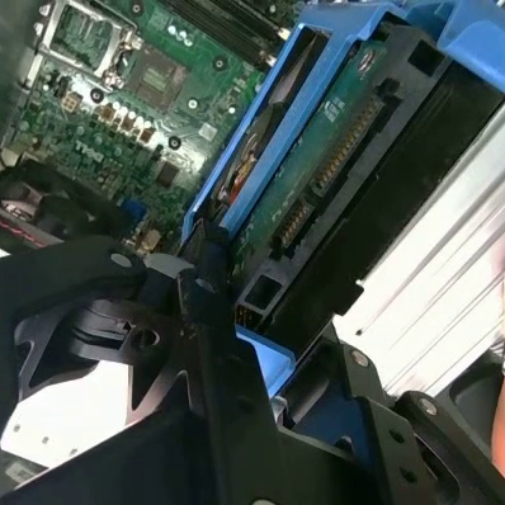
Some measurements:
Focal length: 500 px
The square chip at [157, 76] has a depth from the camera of 41.2 centimeters.
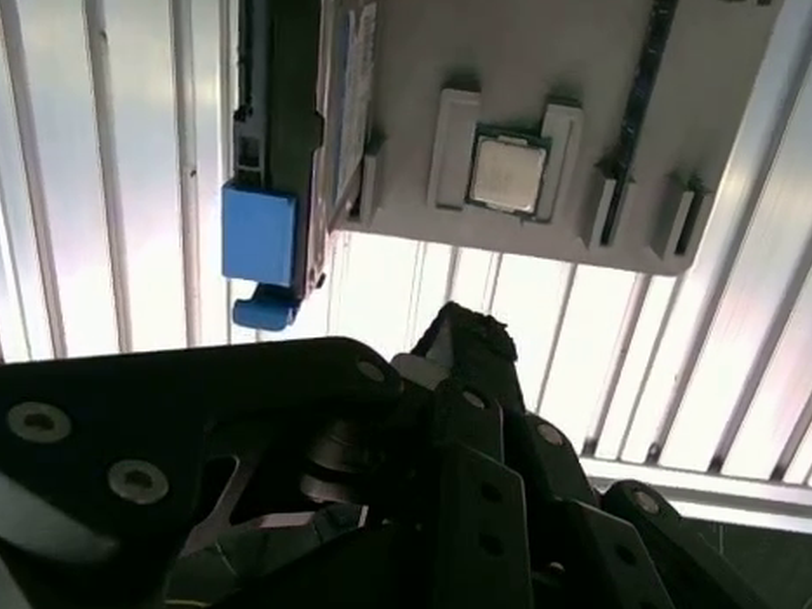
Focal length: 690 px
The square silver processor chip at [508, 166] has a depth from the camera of 32.0 centimeters.
